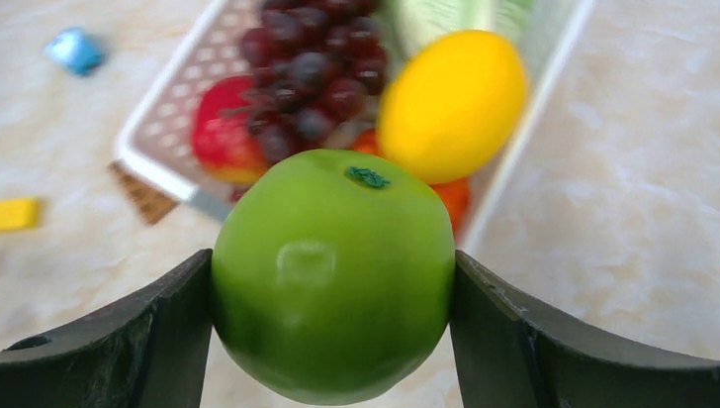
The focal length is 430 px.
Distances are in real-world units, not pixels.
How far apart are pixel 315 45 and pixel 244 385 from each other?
217 mm

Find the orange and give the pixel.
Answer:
(453, 200)

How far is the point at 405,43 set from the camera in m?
0.251

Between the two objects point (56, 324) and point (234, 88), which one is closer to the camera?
point (234, 88)

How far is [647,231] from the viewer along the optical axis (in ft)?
0.899

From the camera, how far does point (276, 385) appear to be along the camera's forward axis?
11.8cm

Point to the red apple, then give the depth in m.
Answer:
(224, 129), 0.253 m

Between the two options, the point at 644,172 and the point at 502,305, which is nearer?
the point at 502,305

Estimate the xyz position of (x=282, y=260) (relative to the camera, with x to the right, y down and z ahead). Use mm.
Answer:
(-20, 15, 110)

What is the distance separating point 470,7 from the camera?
0.245m

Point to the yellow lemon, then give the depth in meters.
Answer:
(451, 104), 0.191 meters

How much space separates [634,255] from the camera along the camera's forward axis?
271mm

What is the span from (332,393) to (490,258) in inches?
7.51

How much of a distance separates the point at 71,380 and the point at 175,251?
0.889ft

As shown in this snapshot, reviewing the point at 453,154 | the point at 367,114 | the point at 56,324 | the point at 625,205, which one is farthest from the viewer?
the point at 56,324

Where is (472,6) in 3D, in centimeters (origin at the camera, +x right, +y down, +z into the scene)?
(6.4, -11.3, 24.5)

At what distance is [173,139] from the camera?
0.905ft

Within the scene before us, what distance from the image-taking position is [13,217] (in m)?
0.328

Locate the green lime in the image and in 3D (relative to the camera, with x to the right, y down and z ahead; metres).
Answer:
(332, 257), at (-0.007, 0.014, 0.109)

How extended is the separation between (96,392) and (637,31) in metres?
0.386

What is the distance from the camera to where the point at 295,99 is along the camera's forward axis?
0.222 m
